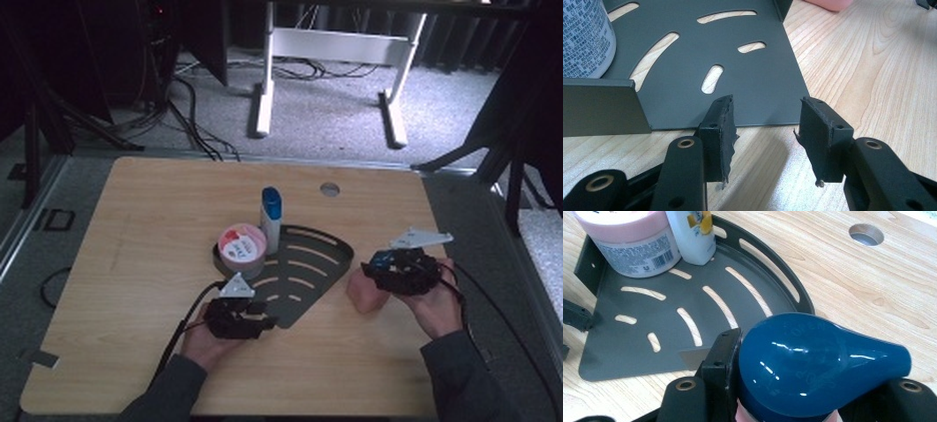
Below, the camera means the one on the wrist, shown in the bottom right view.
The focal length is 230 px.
Operator: Would the teardrop-shaped blue cap near (812,364) make it through a 10 cm-wide passage?
(a) Yes
(b) No
Robot: a
Operator: Say the depth of the teardrop-shaped blue cap near (812,364).
(a) 4.5 cm
(b) 10.7 cm
(c) 6.9 cm
(d) 16.6 cm
Robot: c
